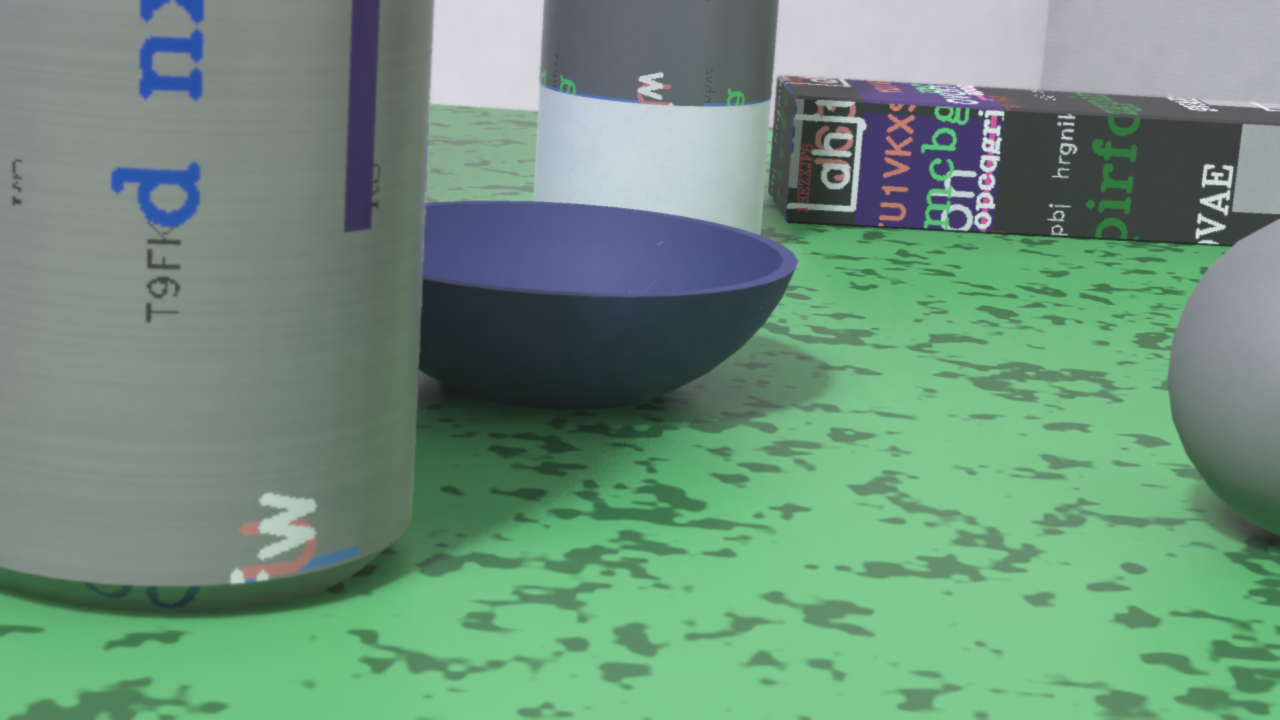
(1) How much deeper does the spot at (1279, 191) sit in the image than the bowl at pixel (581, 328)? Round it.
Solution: About 0.24 m.
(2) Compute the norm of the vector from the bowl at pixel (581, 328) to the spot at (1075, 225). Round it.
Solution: About 0.28 m.
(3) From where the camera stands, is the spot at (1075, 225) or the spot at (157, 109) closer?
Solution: The spot at (157, 109).
